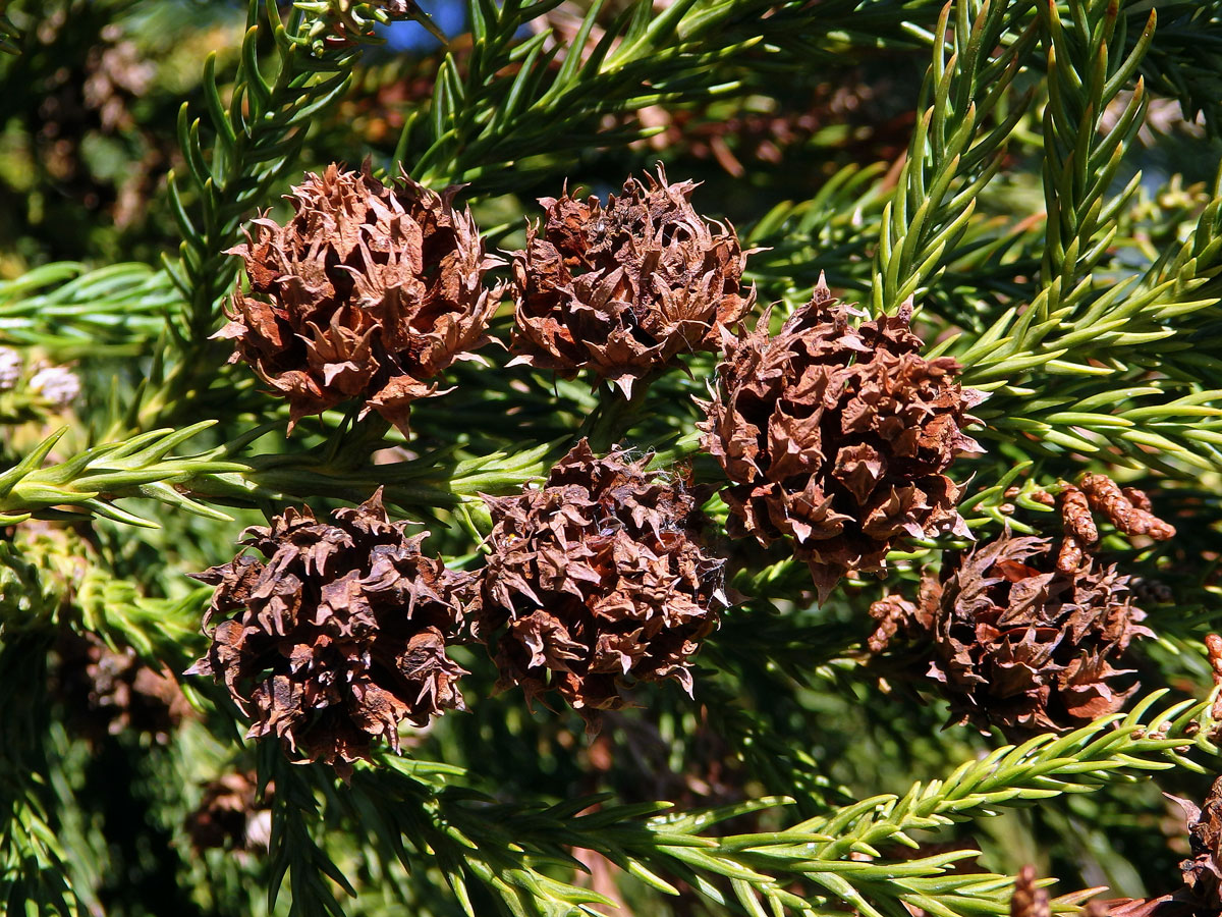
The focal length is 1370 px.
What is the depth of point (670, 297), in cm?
10.1
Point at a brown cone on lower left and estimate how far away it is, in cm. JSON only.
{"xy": [334, 632], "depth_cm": 9.5}
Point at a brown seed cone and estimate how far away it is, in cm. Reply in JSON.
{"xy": [838, 436], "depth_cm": 9.7}
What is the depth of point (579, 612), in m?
0.10
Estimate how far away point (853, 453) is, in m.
0.10
